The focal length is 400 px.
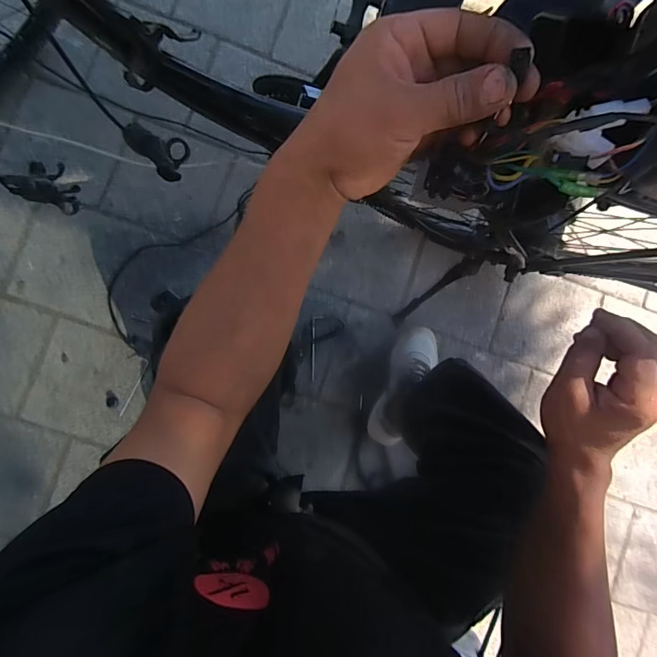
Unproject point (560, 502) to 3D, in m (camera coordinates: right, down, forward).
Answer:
(0.210, 0.157, 0.362)

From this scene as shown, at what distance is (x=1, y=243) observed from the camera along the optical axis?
0.738 metres

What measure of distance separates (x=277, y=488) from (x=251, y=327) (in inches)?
10.57

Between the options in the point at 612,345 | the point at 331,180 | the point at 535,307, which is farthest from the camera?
the point at 535,307

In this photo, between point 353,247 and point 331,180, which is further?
point 353,247

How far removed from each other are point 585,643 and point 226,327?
41.5cm

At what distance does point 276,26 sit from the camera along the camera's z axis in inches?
34.70

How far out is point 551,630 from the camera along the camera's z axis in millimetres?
360

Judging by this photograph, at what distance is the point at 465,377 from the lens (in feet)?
2.007

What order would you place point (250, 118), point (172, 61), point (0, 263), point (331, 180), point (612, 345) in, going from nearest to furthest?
point (331, 180)
point (612, 345)
point (172, 61)
point (250, 118)
point (0, 263)

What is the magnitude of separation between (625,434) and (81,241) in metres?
0.897

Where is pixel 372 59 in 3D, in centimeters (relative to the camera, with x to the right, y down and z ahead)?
(2.5, -15.5, 23.1)

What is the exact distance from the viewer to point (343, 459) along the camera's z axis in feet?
2.961

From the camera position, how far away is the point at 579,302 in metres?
0.927

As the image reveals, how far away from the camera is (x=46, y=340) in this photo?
2.528 feet

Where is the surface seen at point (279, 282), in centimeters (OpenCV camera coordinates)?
(-3.7, -3.5, 30.6)

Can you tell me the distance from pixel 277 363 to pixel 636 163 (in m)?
0.285

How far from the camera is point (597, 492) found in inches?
13.84

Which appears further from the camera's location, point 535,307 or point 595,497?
point 535,307

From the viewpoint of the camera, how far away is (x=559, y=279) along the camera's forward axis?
3.011ft

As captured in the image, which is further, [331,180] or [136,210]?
[136,210]

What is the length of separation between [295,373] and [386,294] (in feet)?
0.860

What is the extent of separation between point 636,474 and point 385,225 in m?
0.854
